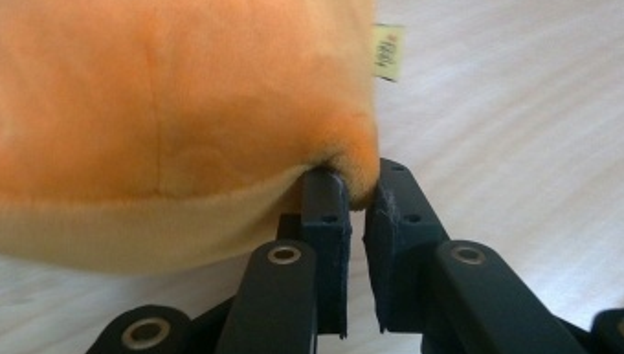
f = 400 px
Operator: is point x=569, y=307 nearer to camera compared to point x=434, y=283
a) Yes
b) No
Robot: b
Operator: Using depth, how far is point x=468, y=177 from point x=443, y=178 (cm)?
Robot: 1.1 cm.
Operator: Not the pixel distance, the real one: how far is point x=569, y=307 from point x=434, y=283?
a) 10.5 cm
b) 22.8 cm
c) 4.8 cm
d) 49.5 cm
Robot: a
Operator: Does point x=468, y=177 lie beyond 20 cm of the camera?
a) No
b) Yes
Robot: a
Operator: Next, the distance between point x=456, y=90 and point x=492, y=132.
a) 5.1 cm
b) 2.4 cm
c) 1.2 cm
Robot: b
